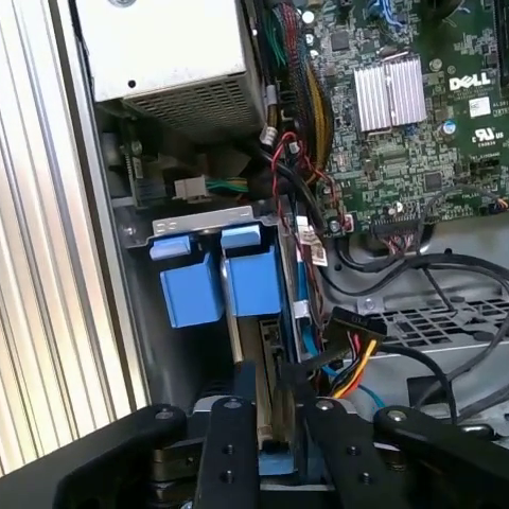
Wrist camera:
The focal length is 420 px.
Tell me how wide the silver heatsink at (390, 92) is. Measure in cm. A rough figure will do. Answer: 4
